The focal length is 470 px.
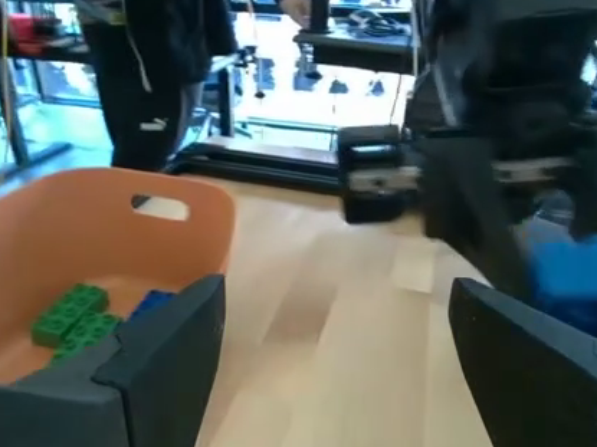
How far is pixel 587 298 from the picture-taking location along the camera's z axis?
0.617 feet

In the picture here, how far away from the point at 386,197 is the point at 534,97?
9.0 cm

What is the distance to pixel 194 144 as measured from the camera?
75.3 centimetres

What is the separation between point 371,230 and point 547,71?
359mm

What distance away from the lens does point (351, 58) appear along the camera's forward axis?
40.74 inches

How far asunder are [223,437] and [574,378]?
301 mm

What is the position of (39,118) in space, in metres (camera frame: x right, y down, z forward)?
(-1.971, -0.800, 3.496)

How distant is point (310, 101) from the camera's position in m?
3.201

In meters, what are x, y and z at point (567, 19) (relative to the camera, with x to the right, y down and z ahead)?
(0.120, -0.091, 0.206)

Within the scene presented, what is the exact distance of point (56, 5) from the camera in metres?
3.268

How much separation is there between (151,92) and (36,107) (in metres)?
3.213

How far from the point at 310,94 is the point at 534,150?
307.0 cm

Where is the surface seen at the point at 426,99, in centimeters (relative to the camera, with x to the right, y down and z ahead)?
(15.0, -14.6, 54.5)

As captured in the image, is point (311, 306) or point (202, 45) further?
point (202, 45)

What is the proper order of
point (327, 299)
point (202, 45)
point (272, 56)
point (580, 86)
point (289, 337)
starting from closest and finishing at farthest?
point (580, 86) → point (289, 337) → point (327, 299) → point (202, 45) → point (272, 56)

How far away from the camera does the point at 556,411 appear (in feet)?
0.228

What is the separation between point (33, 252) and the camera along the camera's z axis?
38.6 centimetres

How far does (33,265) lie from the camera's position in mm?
387

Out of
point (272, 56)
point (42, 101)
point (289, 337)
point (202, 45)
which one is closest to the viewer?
point (289, 337)

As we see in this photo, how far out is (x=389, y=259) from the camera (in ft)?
1.705

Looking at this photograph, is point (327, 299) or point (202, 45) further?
point (202, 45)

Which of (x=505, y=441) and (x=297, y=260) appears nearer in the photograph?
(x=505, y=441)

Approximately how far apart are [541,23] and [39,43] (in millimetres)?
2236
